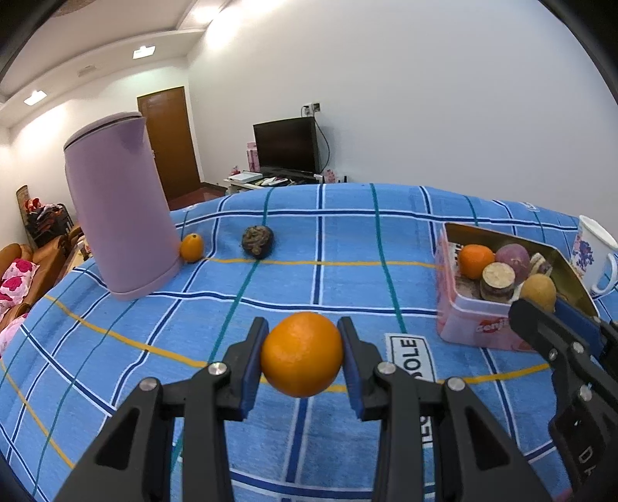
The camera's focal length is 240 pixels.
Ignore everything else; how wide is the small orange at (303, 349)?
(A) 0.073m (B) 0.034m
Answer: B
